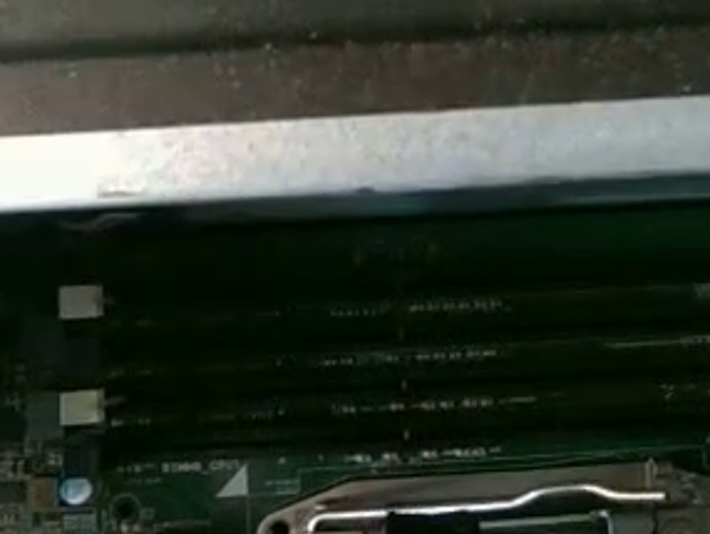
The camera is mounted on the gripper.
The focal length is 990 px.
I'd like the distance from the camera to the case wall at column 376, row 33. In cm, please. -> Approximately 6.4 centimeters
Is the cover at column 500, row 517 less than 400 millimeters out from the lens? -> Yes
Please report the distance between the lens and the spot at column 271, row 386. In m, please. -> Approximately 0.211 meters
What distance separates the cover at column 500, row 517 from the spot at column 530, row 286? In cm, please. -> Approximately 4.8 centimeters
